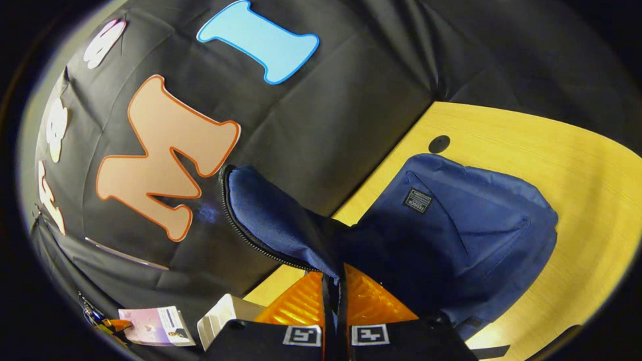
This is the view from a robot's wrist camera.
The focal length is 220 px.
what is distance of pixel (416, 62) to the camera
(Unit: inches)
Approximately 16.0 inches.

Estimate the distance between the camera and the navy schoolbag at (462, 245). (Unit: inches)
Approximately 8.1 inches.

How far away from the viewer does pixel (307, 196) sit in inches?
Approximately 20.1 inches.

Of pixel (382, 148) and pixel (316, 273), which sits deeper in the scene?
Pixel (382, 148).

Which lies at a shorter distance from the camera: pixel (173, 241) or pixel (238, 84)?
Pixel (238, 84).

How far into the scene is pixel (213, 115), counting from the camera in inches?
Approximately 15.0 inches.

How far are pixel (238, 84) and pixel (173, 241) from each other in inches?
Approximately 18.6 inches.

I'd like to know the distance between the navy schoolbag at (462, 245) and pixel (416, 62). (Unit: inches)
Approximately 18.7 inches.

